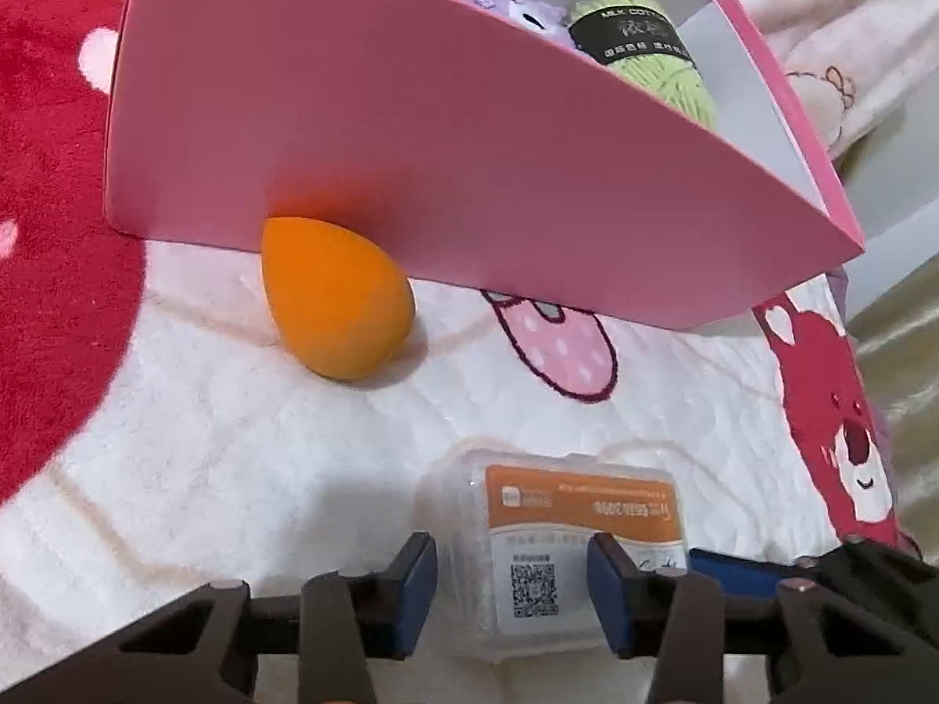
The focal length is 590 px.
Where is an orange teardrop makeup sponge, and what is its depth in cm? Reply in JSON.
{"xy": [342, 304], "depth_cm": 14.9}
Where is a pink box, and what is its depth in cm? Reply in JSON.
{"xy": [286, 75], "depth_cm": 10.6}
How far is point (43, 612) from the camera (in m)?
0.10
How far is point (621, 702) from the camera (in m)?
0.19
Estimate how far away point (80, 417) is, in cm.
11.9
